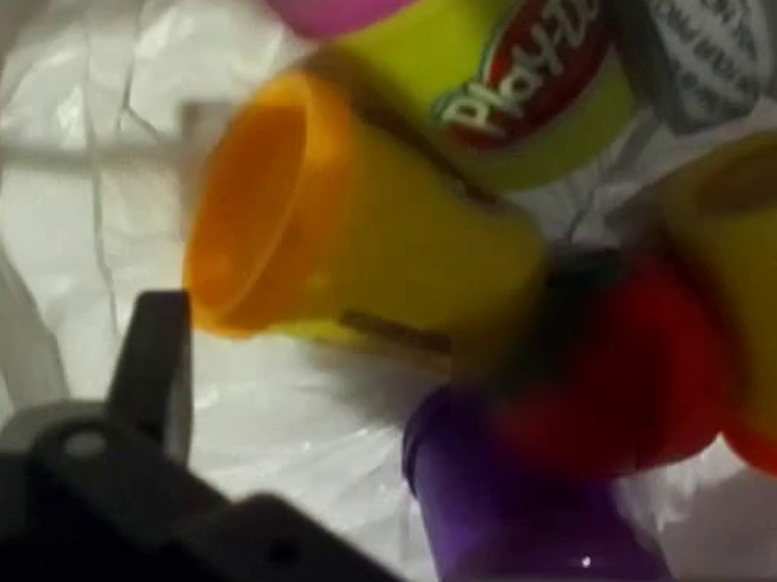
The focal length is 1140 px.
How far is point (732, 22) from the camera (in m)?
0.181
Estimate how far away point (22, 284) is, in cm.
23.7
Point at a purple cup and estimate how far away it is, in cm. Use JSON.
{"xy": [526, 522], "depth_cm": 21.6}
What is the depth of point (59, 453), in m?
0.112
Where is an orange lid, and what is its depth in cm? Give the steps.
Position in the image: (277, 169)
Opposite edges: (240, 337), (303, 71)
Size in pixels = sqrt((303 - 240)^2 + (337 - 71)^2) = 273 px
Physical size ≈ 4.9 cm
Distance from the camera = focal length * physical size / size in pixels = 1140 * 4.9 / 273 = 20.5 cm
